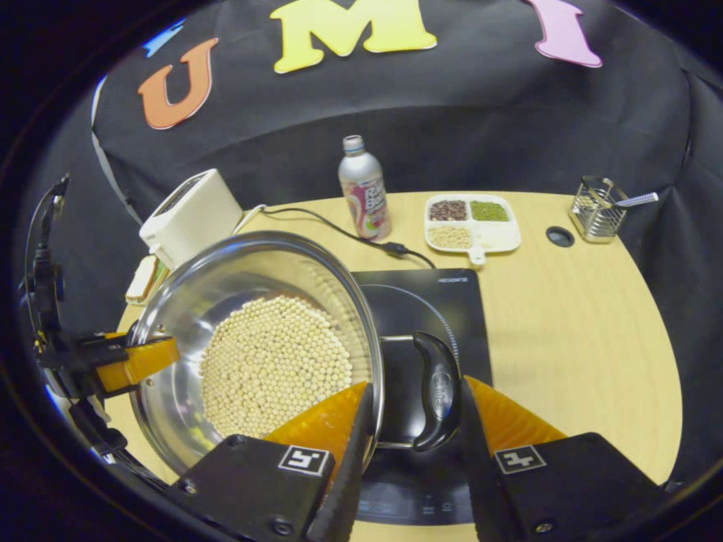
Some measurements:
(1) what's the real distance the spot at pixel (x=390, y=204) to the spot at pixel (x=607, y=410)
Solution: 54.3 centimeters
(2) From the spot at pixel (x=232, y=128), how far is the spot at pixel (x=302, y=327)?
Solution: 61.1 centimeters
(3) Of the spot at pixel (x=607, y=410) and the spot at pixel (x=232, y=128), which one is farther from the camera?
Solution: the spot at pixel (x=232, y=128)
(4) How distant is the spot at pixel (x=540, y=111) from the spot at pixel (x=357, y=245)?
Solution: 51.5 centimeters
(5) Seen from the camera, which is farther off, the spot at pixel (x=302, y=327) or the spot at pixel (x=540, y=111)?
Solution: the spot at pixel (x=540, y=111)
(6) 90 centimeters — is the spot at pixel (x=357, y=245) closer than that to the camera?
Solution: yes
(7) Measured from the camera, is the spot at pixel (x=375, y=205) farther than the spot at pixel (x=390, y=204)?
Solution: no
